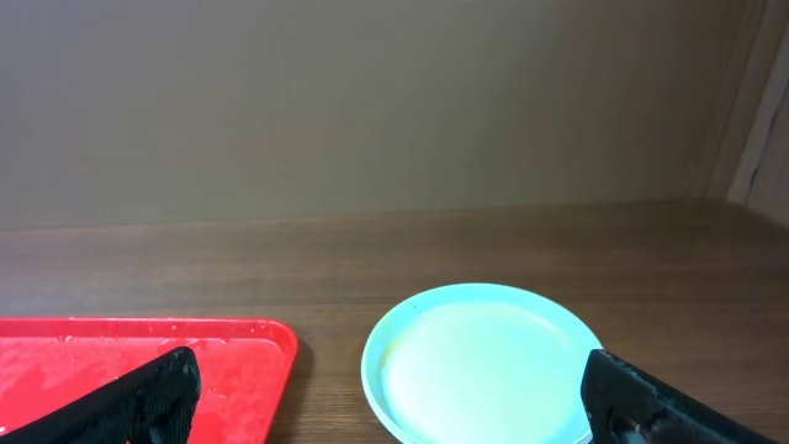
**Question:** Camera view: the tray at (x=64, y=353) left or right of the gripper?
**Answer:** Left

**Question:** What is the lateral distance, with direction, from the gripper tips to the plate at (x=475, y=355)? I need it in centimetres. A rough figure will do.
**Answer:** 7 cm right

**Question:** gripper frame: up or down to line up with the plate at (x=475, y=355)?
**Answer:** Down

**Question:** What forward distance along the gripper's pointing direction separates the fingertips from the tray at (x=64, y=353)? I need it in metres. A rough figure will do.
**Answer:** Roughly 0.21 m

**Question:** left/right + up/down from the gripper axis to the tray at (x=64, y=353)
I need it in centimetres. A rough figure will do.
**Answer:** 30 cm left; 19 cm down

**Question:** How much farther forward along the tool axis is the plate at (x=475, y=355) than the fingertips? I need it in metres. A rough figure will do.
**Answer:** Roughly 0.18 m

